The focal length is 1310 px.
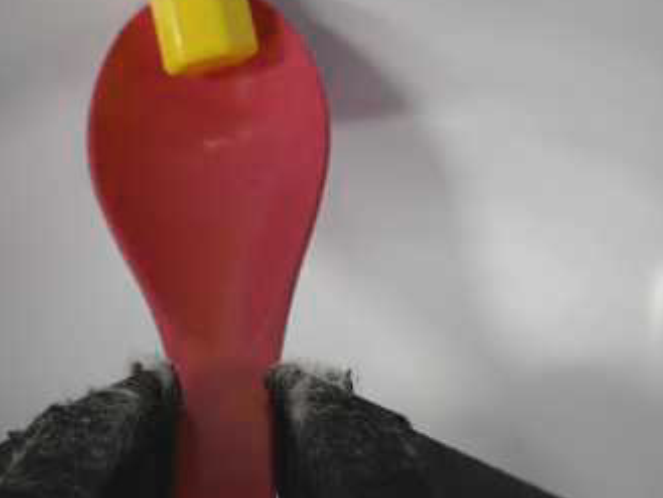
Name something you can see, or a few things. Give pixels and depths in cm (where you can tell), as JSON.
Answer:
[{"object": "yellow hexagonal prism block", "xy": [206, 17], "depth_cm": 19.4}, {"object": "spoon", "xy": [214, 184]}, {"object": "bowl", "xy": [575, 244], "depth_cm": 21.7}]

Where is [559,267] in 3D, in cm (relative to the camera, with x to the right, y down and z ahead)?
(3.8, 0.3, 22.1)

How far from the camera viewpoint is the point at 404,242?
236mm

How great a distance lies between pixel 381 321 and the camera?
240mm

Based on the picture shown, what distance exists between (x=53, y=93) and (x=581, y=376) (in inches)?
3.90

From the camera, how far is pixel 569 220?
21.8cm

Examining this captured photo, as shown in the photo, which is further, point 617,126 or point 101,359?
point 101,359

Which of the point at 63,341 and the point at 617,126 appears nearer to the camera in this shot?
the point at 617,126

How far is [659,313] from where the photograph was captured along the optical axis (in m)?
0.20

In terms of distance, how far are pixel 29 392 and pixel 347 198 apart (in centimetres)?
6.7

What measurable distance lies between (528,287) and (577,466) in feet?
0.10

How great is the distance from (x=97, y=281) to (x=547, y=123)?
0.274ft

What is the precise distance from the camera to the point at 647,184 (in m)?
0.20

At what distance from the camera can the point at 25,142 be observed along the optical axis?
21.9 cm

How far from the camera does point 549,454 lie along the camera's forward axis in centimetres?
22.0

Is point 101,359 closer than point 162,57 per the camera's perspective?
No

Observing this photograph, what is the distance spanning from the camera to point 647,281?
0.673 ft

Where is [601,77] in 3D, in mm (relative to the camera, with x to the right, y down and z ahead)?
(40, -25, 200)
